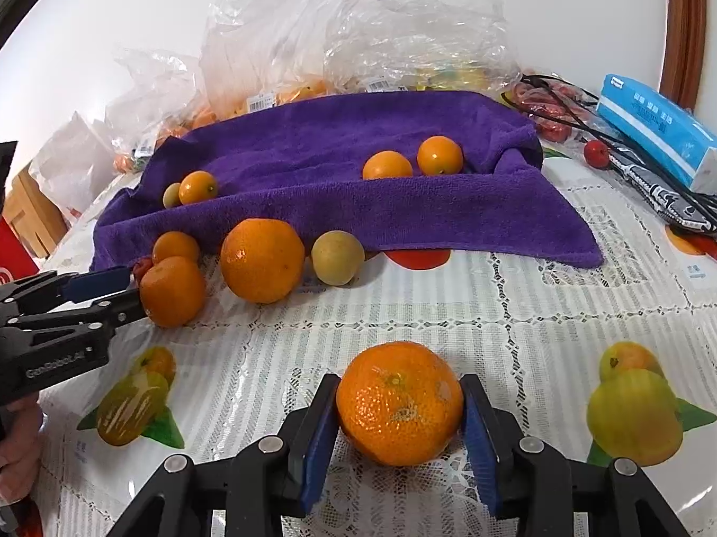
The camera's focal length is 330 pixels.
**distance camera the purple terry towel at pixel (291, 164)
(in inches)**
Looking through the camera, the purple terry towel at pixel (291, 164) is about 9.9 inches away.

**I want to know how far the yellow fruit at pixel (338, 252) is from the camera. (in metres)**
The yellow fruit at pixel (338, 252) sits 0.154 metres from the camera.

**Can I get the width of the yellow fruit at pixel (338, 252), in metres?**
From the image, the width of the yellow fruit at pixel (338, 252) is estimated at 0.026 metres.

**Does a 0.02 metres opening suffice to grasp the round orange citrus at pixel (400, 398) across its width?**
No.

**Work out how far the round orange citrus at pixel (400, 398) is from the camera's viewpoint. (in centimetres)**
The round orange citrus at pixel (400, 398) sits 9.2 centimetres from the camera.

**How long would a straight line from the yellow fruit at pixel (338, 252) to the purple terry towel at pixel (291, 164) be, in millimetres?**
Measured in 3D, the distance from the yellow fruit at pixel (338, 252) to the purple terry towel at pixel (291, 164) is 148 millimetres.

